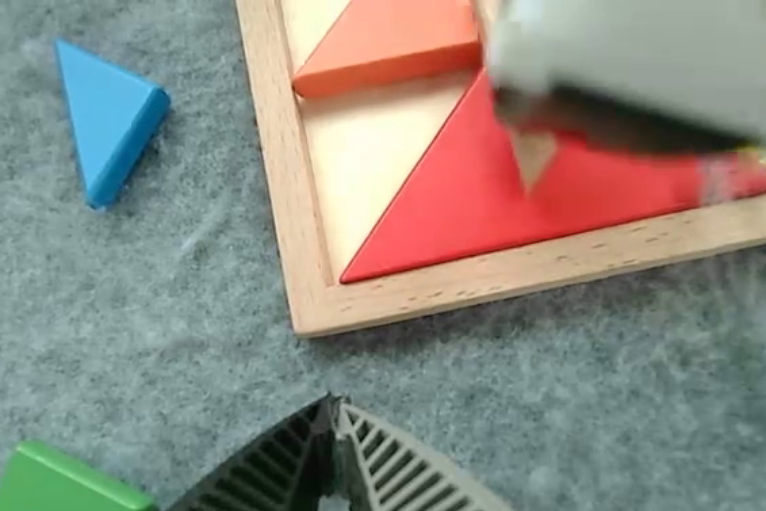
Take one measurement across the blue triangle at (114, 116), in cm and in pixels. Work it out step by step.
Physical size ≈ 2.4 cm
Endpoints: (71, 125), (169, 105)
Size in pixels = √((169 - 71)² + (125 - 105)²) = 100 px
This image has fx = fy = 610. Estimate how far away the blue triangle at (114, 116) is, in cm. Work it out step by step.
Distance = focal length · physical size / size in pixels = 610 · 2.4 / 100 = 14.6 cm
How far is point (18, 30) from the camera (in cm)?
16.8
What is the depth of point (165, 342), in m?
0.148
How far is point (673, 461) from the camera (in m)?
0.127
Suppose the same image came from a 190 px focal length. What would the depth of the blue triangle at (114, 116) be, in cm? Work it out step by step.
Distance = focal length · physical size / size in pixels = 190 · 2.4 / 100 = 4.6 cm
